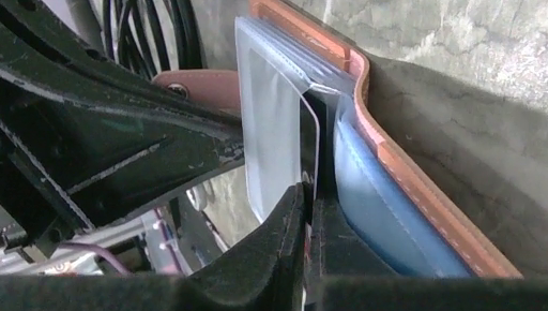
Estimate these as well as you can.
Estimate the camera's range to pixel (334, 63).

133 millimetres

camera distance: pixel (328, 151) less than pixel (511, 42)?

no

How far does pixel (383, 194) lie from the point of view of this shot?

106 millimetres

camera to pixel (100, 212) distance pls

211 millimetres

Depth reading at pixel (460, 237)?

92 millimetres

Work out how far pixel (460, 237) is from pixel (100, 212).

164 millimetres

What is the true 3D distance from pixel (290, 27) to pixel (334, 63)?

27 millimetres

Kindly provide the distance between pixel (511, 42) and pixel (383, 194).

43 millimetres

